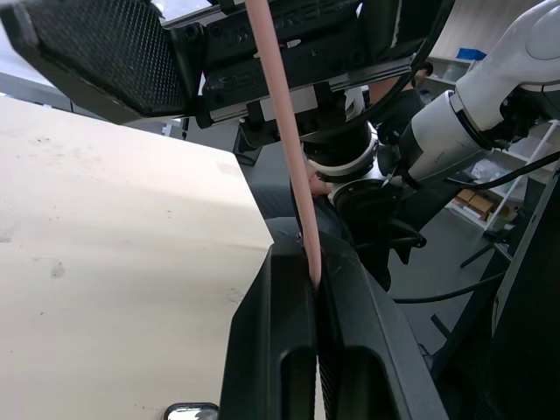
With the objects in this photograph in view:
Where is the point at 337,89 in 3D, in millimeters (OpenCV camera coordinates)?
(23, -43, 124)

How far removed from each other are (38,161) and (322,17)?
0.403 m

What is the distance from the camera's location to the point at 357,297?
0.208ft

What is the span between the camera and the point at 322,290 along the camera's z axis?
68 mm

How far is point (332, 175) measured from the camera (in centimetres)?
31.9

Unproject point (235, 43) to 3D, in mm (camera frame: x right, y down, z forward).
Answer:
(-14, -60, 124)

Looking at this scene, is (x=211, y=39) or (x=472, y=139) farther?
(x=472, y=139)

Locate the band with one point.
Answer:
(289, 140)

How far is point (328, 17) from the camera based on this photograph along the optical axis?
11.4 centimetres

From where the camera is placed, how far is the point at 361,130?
0.276 metres

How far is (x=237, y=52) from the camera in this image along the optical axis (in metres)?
0.124

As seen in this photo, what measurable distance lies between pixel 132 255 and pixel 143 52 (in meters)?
0.260

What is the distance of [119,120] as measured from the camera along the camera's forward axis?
3.41 inches

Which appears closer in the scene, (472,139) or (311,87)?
(311,87)

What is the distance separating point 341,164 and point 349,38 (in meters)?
0.193

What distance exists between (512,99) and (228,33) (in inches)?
9.04

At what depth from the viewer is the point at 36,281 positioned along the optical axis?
0.250 meters

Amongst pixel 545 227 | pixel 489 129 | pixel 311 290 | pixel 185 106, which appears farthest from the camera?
pixel 489 129
